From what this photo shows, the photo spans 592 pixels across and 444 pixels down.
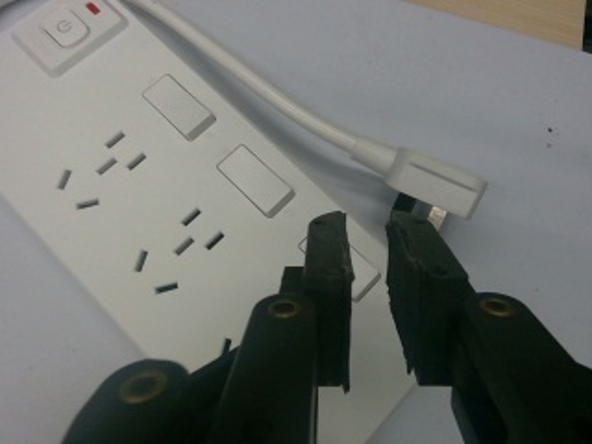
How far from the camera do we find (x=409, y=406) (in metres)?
0.156

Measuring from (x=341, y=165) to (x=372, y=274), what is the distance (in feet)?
0.190

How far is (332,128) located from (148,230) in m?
0.080

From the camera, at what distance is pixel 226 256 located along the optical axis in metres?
0.148

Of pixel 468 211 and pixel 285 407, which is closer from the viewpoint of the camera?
pixel 285 407

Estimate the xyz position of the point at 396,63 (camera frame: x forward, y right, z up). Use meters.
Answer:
(0.195, 0.050, 0.078)

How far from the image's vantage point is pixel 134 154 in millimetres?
159

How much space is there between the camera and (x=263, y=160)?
0.157 m

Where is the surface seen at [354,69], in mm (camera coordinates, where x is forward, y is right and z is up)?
(194, 29, 75)

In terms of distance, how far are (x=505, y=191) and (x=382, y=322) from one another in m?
0.091

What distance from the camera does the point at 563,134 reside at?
7.26 inches

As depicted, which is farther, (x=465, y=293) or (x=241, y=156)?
(x=241, y=156)

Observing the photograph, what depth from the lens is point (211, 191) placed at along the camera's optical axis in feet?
0.507

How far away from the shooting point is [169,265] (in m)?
0.148

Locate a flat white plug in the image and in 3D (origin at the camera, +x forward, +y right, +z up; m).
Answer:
(435, 182), at (0.144, 0.051, 0.015)

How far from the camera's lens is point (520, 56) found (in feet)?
0.638

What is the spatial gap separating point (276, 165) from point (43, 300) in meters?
0.109

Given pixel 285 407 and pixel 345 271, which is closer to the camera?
pixel 285 407
